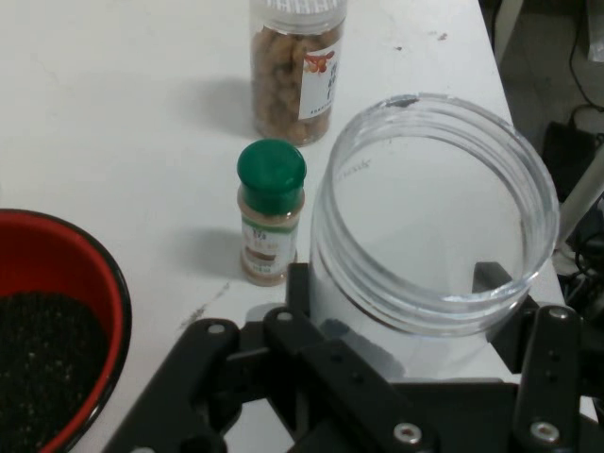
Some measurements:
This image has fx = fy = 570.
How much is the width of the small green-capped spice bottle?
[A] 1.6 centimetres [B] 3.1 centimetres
[B] 3.1 centimetres
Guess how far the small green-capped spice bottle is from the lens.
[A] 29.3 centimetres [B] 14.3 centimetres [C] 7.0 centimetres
[A] 29.3 centimetres
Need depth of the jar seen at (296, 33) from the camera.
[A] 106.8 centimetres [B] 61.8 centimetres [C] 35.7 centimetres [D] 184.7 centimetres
[C] 35.7 centimetres
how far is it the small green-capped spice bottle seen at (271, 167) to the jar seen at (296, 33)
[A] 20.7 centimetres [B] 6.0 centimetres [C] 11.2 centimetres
[C] 11.2 centimetres
